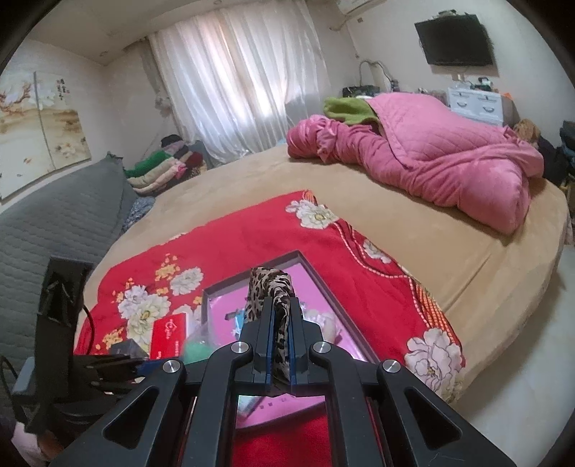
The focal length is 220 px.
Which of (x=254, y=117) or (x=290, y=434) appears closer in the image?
(x=290, y=434)

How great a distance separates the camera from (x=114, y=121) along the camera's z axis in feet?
6.13

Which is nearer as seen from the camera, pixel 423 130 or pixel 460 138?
pixel 460 138

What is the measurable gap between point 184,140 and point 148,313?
2626 millimetres

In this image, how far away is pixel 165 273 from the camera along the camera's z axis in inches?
23.81

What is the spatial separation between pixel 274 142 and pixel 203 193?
1835 mm

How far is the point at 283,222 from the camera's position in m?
0.60

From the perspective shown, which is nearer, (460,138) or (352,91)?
(460,138)

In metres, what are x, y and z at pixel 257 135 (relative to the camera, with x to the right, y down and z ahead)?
(-0.330, -1.407, 2.568)

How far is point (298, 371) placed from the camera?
0.230ft

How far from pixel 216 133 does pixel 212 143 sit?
0.464 feet

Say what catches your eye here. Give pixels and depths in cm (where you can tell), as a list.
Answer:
- leopard-print cloth (270, 283): 13.0 cm
- green sponge (196, 350)
- tan round bed (413, 230): 45.3 cm

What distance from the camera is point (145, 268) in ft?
2.17

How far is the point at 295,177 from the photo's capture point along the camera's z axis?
95.5 centimetres

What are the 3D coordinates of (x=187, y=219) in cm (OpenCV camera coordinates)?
(-43.7, -12.1, 94.2)

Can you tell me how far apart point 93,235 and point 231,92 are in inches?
89.33

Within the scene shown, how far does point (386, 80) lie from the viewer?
2.15m

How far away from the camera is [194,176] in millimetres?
1914
